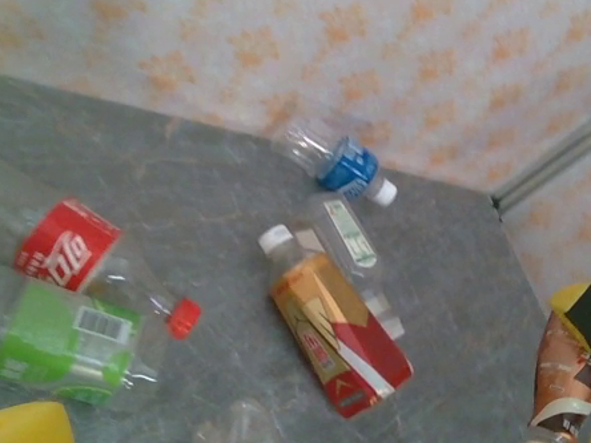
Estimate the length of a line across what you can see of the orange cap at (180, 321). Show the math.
Actual size ≈ 2.7 cm
Edge pixels: (173, 334), (192, 302)
Size in the image = sqrt((192 - 173)^2 + (334 - 302)^2) = 37 px
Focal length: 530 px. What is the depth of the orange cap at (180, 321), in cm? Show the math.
Depth = focal length * actual size / size in the image = 530 * 2.7 / 37 = 38.7 cm
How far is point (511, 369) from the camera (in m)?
0.657
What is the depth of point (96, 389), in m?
0.328
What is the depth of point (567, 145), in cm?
83.5
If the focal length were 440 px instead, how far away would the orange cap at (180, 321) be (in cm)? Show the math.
Depth = focal length * actual size / size in the image = 440 * 2.7 / 37 = 32.1 cm
